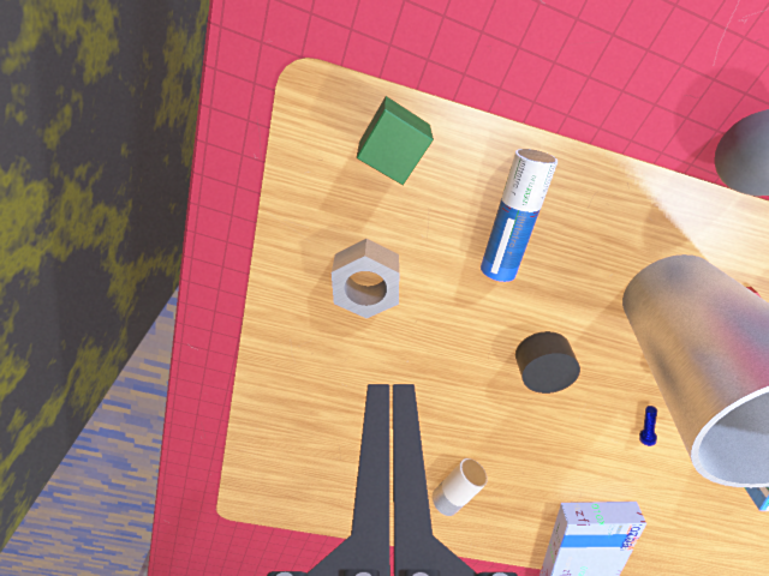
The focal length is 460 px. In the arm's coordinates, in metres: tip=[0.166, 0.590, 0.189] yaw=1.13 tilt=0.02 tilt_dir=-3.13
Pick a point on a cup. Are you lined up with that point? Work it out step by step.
Cup: at (707, 363)
Going straight down, the gripper lands at: (392, 191)
Offset right in the image ≈ 0.143 m
Offset up in the image ≈ -0.046 m
Image right, in the arm's axes = (cos(yaw), sin(yaw)) = (cos(1.13), sin(1.13)) = (0.427, 0.904)
Image up, in the arm's axes = (-sin(yaw), cos(yaw)) = (-0.904, 0.427)
Move = offset right × image right + offset up × image up = 0.143 × (0.427, 0.904) + (-0.046) × (-0.904, 0.427) = (0.103, 0.110) m
Target = tip + move = (0.166, 0.590) + (0.103, 0.110) = (0.269, 0.700) m
Length of the move = √(0.103² + 0.110²) = 0.151 m
Lined up (within 0.02 m)? 0.151 ≥ 0.02, so no
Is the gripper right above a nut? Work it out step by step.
Nut: at (365, 294)
Going straight down, the gripper lands at: (392, 191)
Offset right in the image ≈ -0.016 m
Offset up in the image ≈ -0.063 m
Image right, in the arm's axes = (cos(yaw), sin(yaw)) = (cos(1.13), sin(1.13)) = (0.427, 0.904)
Image up, in the arm's axes = (-sin(yaw), cos(yaw)) = (-0.904, 0.427)
Move = offset right × image right + offset up × image up = -0.016 × (0.427, 0.904) + (-0.063) × (-0.904, 0.427) = (0.050, -0.041) m
Target = tip + move = (0.166, 0.590) + (0.050, -0.041) = (0.216, 0.549) m
Length of the move = √(0.050² + (-0.041)²) = 0.065 m
Lined up (within 0.02 m)? 0.065 ≥ 0.02, so no
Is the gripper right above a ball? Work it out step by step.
Ball: at (745, 155)
Going straight down, the gripper lands at: (392, 191)
Offset right in the image ≈ 0.160 m
Offset up in the image ≈ 0.030 m
Image right, in the arm's axes = (cos(yaw), sin(yaw)) = (cos(1.13), sin(1.13)) = (0.427, 0.904)
Image up, in the arm's axes = (-sin(yaw), cos(yaw)) = (-0.904, 0.427)
Move = offset right × image right + offset up × image up = 0.160 × (0.427, 0.904) + 0.030 × (-0.904, 0.427) = (0.041, 0.157) m
Target = tip + move = (0.166, 0.590) + (0.041, 0.157) = (0.207, 0.747) m
Length of the move = √(0.041² + 0.157²) = 0.162 m
Lined up (within 0.02 m)? 0.162 ≥ 0.02, so no
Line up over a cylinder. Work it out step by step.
Cylinder: at (547, 363)
Going straight down, the gripper lands at: (392, 191)
Offset right in the image ≈ 0.101 m
Offset up in the image ≈ -0.108 m
Image right, in the arm's axes = (cos(yaw), sin(yaw)) = (cos(1.13), sin(1.13)) = (0.427, 0.904)
Image up, in the arm's axes = (-sin(yaw), cos(yaw)) = (-0.904, 0.427)
Move = offset right × image right + offset up × image up = 0.101 × (0.427, 0.904) + (-0.108) × (-0.904, 0.427) = (0.141, 0.045) m
Target = tip + move = (0.166, 0.590) + (0.141, 0.045) = (0.307, 0.635) m
Length of the move = √(0.141² + 0.045²) = 0.148 m
Lined up before moving (within 0.02 m)? 0.148 ≥ 0.02, so no
